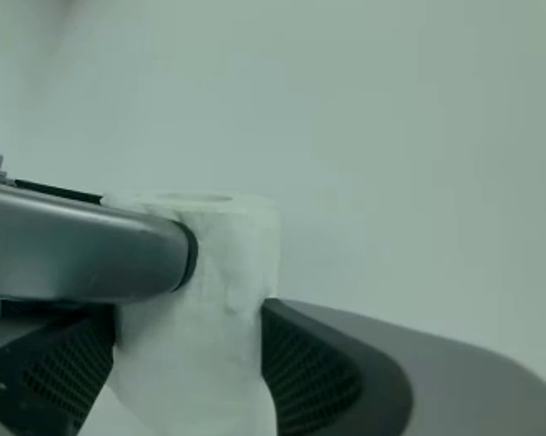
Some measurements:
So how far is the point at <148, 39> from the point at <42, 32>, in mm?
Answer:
763 mm or so.
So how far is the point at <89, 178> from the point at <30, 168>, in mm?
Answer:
429 mm or so.
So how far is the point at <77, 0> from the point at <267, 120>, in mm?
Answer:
1182 mm or so.
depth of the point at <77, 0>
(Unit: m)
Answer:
It's about 0.635 m away.
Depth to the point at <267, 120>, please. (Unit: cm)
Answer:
It's roughly 38.1 cm from the lens.
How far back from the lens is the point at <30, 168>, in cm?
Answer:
Approximately 61.4 cm.
